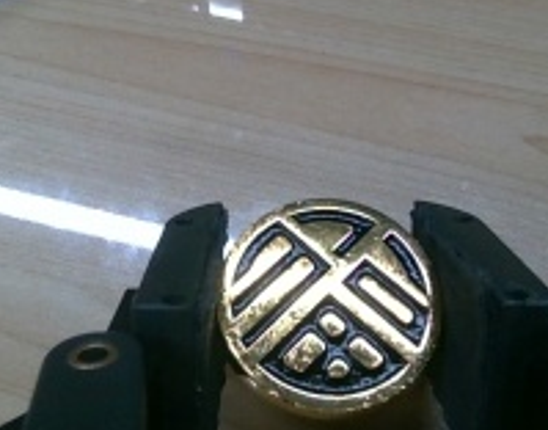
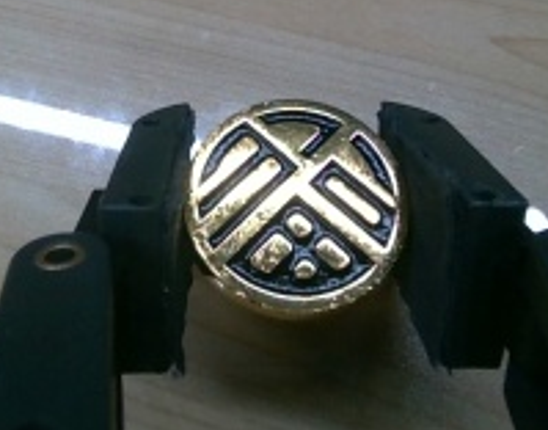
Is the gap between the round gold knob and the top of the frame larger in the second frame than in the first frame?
no
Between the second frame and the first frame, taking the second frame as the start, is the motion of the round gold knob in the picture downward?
yes
